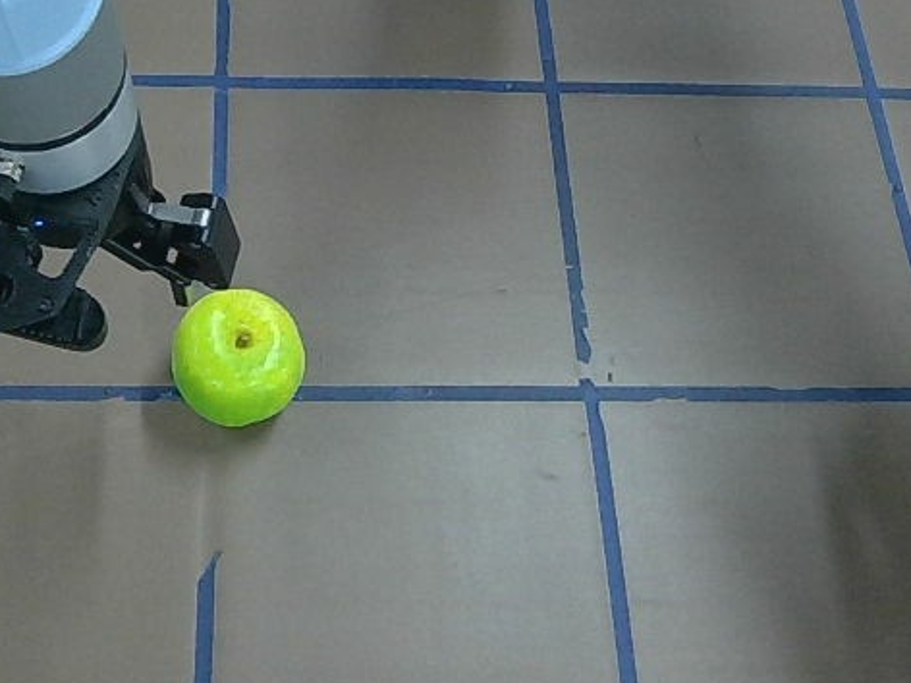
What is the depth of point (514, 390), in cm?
86.3
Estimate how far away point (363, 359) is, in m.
0.87
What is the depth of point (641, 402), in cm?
86.2
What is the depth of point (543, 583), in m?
0.80
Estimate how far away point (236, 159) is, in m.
0.94
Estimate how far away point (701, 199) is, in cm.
94.1
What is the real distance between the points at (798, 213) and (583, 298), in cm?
17.3
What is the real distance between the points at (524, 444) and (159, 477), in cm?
22.8
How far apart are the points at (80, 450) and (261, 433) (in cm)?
11.2
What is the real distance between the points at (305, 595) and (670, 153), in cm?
40.3
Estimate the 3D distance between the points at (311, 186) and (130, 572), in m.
0.29
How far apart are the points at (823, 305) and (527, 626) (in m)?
0.30
